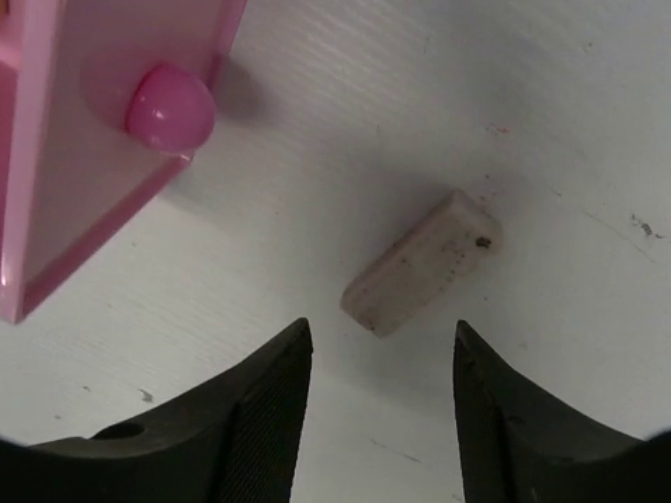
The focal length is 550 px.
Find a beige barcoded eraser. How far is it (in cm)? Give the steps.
Pixel: (449, 242)
Edges: (398, 241), (443, 292)
Apparent size = sqrt((443 - 398)**2 + (292 - 241)**2) = 68 px
Physical size ~ 2.0 cm
Distance = focal length * physical size / apparent size = 550 * 2.0 / 68 = 16.2 cm
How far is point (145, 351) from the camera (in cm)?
22.4
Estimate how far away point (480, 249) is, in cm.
15.6
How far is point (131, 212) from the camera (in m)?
0.139
